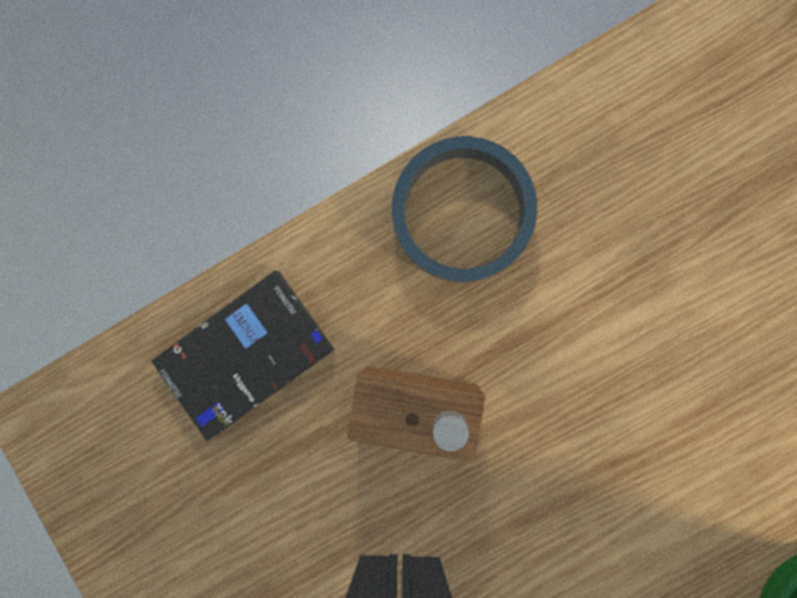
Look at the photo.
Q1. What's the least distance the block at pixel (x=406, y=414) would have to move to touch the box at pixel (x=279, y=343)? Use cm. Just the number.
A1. 2.4

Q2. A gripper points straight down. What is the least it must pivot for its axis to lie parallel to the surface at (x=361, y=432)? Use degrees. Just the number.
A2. 90

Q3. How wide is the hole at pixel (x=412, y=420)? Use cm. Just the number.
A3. 0.8

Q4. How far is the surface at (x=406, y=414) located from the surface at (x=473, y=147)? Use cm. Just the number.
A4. 17.1

